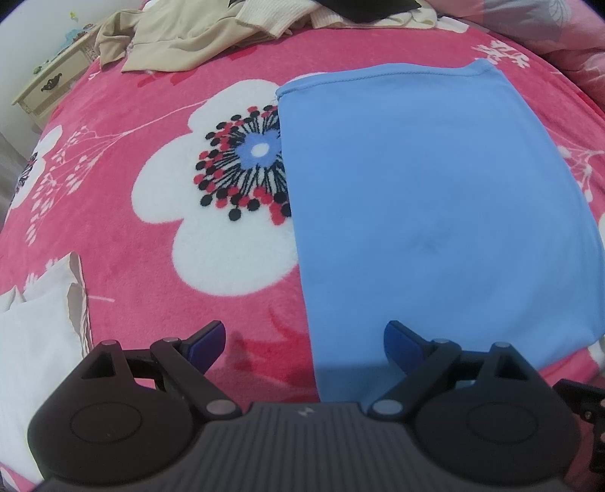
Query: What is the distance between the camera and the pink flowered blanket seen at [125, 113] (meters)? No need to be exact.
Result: 0.28m
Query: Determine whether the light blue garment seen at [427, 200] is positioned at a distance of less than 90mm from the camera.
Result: no
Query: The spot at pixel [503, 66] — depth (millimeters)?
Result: 232mm
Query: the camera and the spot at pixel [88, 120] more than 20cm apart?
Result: yes
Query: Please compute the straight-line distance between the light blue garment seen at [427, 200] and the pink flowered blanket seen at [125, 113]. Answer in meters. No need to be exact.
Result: 0.37m
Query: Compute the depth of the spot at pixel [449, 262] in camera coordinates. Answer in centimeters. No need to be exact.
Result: 14cm
